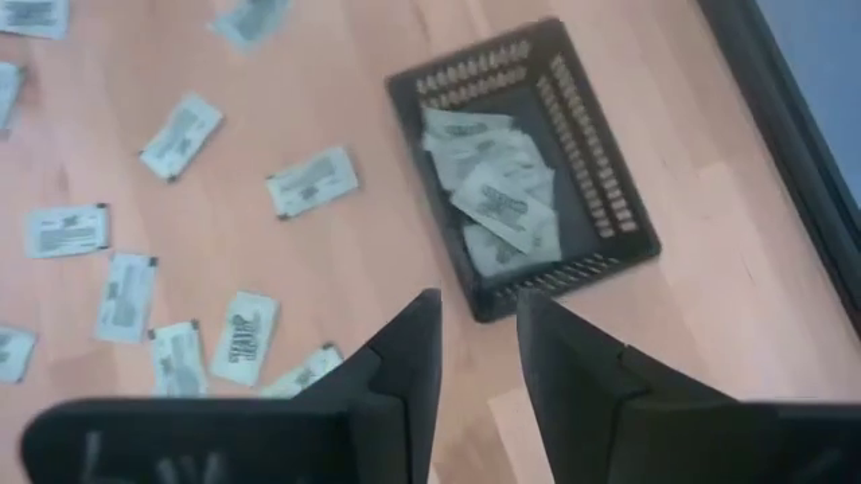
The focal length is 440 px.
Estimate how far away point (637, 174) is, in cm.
30.1
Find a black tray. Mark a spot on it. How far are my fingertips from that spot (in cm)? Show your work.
Where the fingertips would meet: pixel (471, 316), depth: about 10.9 cm
Black tray: pixel (515, 75), depth: about 29.7 cm
Ahead = object depth - fingertip depth = 29.7 - 10.9 = 18.8 cm
Right of the fingertips: about 4.9 cm
Down from the fingertips: about -13.1 cm
Total distance = sqrt(ahead^2 + right^2 + down^2) = sqrt(18.8^2 + 4.9^2 + (-13.1)^2) = 23.4 cm
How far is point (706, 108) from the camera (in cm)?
30.3
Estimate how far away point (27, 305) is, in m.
0.310
